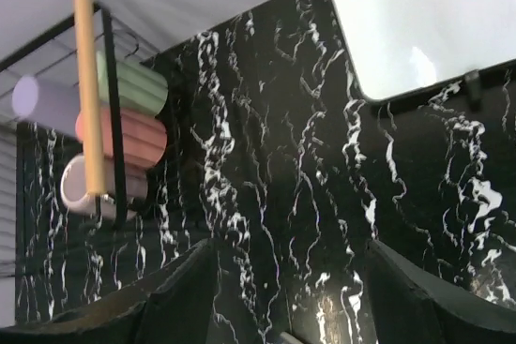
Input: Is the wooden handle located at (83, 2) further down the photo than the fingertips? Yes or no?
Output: no
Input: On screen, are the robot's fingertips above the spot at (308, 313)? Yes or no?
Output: yes
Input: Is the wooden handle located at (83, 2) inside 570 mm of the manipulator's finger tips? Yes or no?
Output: yes
